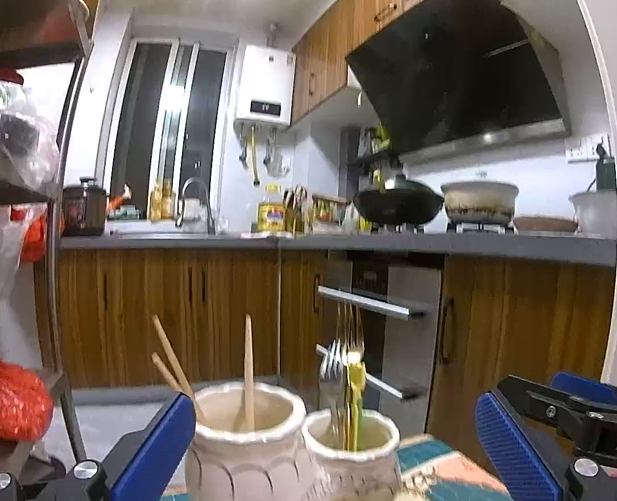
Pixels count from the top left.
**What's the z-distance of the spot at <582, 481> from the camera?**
48 mm

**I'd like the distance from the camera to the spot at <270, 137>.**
2242 mm

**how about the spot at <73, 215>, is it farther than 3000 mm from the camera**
no

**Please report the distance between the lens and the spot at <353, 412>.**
278 mm

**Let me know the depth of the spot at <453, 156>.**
1428 mm

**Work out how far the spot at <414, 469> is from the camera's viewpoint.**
318 mm

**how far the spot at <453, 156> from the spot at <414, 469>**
1397 mm

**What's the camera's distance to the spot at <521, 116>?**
994 mm

